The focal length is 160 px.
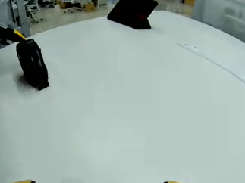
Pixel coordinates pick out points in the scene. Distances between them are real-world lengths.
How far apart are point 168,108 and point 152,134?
6.4 centimetres

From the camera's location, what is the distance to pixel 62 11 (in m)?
3.747

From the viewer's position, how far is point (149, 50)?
42.8 centimetres

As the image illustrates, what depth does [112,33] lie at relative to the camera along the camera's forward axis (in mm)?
518

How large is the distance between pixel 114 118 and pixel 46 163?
11.7 cm

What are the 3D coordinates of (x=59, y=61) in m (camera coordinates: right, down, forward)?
(-0.149, -0.074, 0.360)

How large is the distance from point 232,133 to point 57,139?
284 millimetres

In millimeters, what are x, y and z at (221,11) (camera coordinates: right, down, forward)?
(718, -570, 882)

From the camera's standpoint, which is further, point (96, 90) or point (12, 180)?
point (96, 90)

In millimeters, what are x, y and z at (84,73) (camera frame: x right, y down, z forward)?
(-77, -37, 323)

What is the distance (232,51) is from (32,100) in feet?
2.271

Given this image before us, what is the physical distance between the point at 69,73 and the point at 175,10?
173.38 inches

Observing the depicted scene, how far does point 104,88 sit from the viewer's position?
0.955 feet

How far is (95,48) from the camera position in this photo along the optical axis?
1.374 feet

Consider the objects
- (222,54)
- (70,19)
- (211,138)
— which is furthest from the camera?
(70,19)

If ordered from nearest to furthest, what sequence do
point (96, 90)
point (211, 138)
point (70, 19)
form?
point (211, 138)
point (96, 90)
point (70, 19)

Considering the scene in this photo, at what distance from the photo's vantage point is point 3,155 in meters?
0.165

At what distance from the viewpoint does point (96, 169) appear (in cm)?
17.2

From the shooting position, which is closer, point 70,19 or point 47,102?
point 47,102

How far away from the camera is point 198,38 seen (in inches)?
22.65

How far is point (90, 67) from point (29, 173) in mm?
246

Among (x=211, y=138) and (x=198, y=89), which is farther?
(x=198, y=89)

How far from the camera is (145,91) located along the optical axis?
29.0 cm
